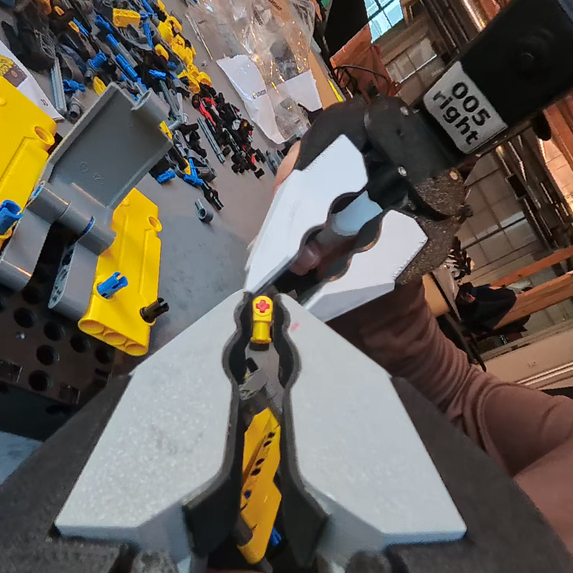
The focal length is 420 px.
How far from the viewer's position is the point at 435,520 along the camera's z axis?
6.3cm

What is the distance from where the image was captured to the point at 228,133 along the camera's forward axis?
0.404m

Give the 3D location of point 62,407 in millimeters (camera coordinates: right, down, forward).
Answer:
(-61, 34, 106)

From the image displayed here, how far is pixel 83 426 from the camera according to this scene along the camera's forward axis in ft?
0.252

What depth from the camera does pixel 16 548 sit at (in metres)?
0.055

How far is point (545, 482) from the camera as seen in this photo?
28.7cm

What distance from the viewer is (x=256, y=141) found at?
19.99 inches

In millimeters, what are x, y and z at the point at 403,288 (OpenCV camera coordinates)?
(90, 6, 331)

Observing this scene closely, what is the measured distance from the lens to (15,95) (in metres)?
0.138

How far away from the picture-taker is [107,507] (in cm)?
6.2

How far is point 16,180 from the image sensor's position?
11.9 centimetres
